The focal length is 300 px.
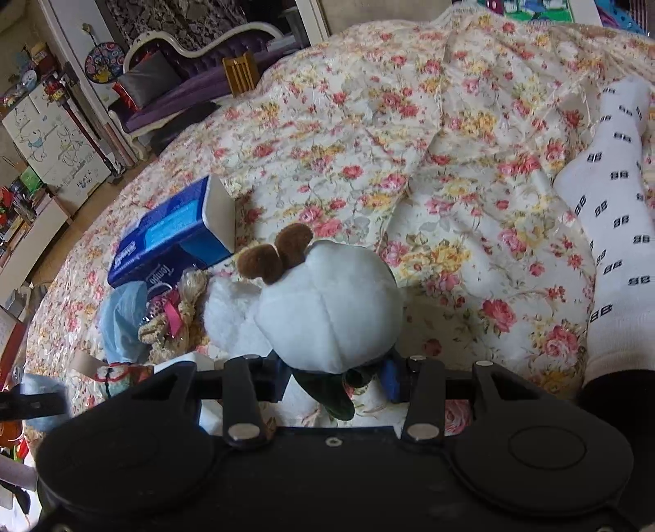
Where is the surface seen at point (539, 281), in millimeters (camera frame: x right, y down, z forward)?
(146, 8, 184)

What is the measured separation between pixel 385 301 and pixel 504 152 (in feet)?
0.929

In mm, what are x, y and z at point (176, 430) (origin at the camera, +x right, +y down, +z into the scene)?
(-33, 34, 51)

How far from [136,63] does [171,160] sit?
1919 mm

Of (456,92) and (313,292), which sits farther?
(456,92)

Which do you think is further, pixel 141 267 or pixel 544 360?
pixel 141 267

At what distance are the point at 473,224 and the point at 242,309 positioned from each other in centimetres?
18.3

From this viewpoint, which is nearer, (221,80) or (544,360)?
(544,360)

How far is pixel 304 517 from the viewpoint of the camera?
0.035m

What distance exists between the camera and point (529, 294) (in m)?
0.181

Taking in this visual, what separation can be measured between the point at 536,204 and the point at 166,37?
2370 millimetres

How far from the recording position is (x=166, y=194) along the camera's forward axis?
436 millimetres

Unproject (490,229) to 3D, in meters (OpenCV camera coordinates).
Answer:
(0.121, -0.032, 0.218)

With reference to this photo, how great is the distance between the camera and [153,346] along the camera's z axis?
0.733 ft

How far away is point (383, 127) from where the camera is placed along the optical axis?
0.367m

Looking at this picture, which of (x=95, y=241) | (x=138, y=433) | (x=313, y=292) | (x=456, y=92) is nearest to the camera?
(x=138, y=433)

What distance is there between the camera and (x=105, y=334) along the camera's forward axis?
0.234 m

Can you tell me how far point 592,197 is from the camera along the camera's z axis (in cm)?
18.5

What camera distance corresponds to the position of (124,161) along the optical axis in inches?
71.79

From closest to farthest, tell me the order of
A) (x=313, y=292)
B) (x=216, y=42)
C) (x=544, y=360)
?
(x=313, y=292)
(x=544, y=360)
(x=216, y=42)

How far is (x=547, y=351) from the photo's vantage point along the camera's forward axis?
6.17 inches

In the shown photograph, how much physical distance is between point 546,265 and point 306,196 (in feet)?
0.761

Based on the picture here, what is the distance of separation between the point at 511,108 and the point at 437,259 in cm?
26.0
